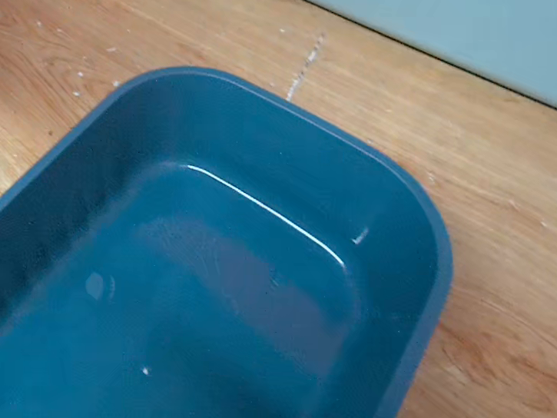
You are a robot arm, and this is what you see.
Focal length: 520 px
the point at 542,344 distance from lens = 12 inches
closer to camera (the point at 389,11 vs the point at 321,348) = the point at 321,348
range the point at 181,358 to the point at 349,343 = 3 inches
